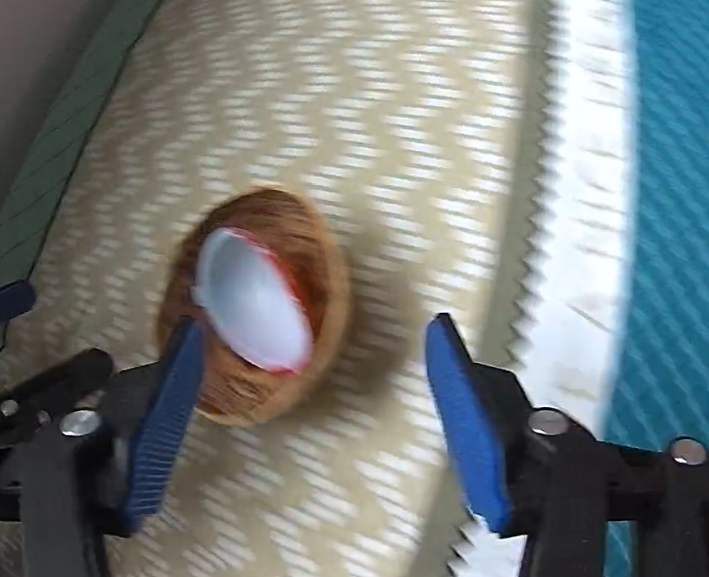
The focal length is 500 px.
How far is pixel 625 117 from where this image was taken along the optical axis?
210 millimetres

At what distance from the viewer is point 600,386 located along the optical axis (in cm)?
18.7

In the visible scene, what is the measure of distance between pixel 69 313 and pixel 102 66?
7.65 inches

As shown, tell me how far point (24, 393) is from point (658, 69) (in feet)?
1.077

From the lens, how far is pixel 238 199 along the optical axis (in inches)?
8.48

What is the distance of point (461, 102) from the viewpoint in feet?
0.772

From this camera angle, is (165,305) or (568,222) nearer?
(568,222)

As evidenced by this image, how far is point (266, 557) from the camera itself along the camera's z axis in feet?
0.666

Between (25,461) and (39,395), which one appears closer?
(25,461)

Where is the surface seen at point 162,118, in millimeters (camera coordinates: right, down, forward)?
(-121, -104, 287)

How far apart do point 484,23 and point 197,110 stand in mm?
178

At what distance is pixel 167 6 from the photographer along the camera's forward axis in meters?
0.320

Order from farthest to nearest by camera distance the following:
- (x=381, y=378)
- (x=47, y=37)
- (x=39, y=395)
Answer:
(x=47, y=37)
(x=381, y=378)
(x=39, y=395)

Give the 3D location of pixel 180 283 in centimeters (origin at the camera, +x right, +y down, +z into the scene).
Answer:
(-8.2, -0.1, 22.9)

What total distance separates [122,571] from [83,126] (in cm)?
29.3

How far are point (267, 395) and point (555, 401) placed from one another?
11.7cm

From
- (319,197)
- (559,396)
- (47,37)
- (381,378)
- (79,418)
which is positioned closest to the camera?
(79,418)

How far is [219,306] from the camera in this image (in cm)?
21.5

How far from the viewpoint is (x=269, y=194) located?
0.207 meters

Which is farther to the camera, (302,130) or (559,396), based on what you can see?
(302,130)

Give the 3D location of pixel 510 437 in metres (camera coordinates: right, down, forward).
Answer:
(0.026, 0.026, 0.080)

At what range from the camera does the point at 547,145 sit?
21.8 cm

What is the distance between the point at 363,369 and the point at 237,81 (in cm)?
18.5
